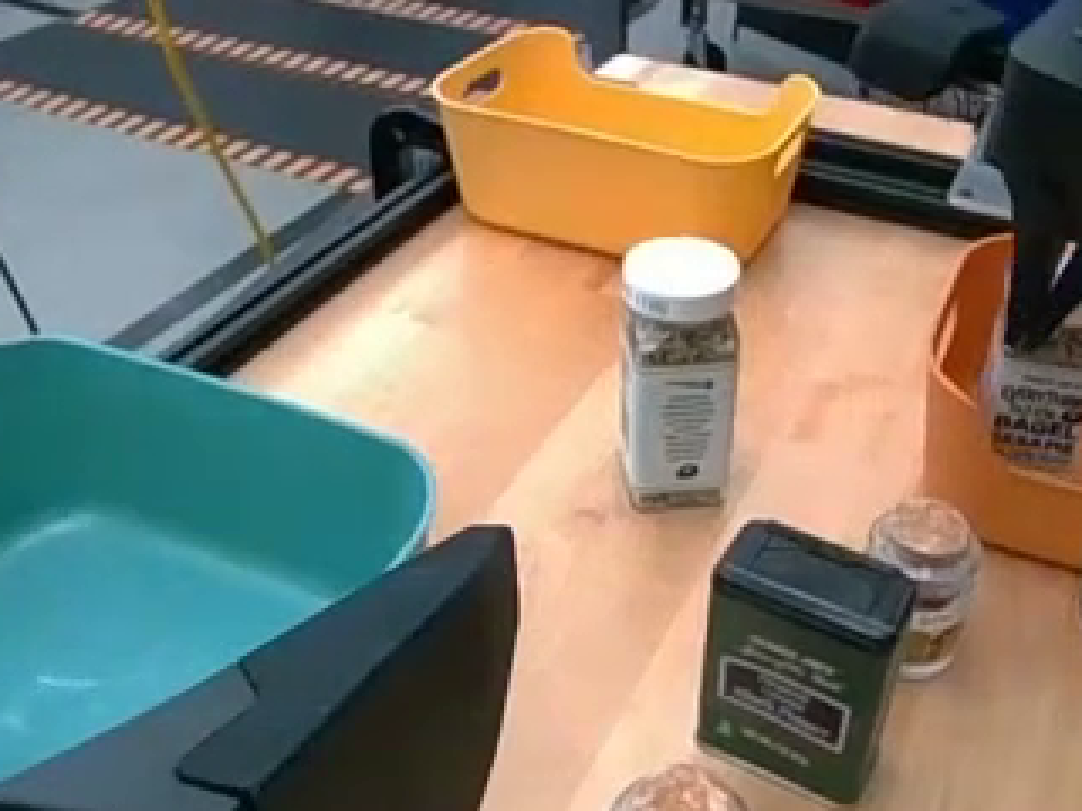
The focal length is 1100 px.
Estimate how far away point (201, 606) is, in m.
0.404
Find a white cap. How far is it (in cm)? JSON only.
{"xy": [674, 268], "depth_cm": 41.3}
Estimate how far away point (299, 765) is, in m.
0.062
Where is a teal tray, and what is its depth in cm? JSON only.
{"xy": [76, 518], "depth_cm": 42.9}
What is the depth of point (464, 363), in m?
0.539
